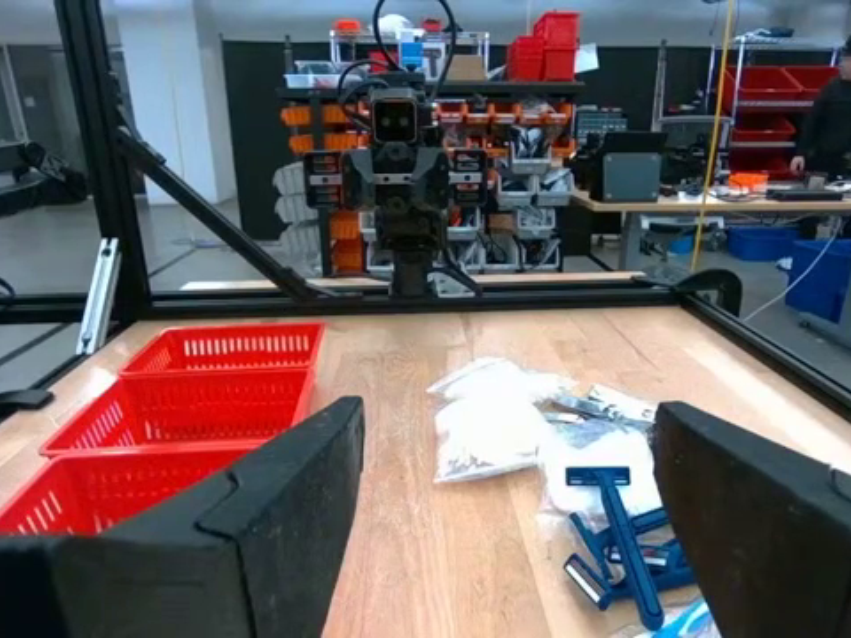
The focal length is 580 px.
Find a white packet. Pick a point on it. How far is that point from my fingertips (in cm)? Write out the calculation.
Where the fingertips would meet: pixel (504, 420), depth ≈ 10.9 cm
White packet: pixel (490, 426), depth ≈ 43.2 cm
Ahead = object depth − fingertip depth = 43.2 − 10.9 = 32.3 cm
Right of the fingertips ≈ 2.0 cm
Down from the fingertips ≈ 5.9 cm
Straight-line distance = √(ahead² + right² + down²) = √(32.3² + 2.0² + 5.9²) = 32.9 cm
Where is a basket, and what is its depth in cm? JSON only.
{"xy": [257, 346], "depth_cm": 54.8}
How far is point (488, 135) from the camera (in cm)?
232.6
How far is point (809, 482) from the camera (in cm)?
7.1
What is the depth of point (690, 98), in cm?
464.1
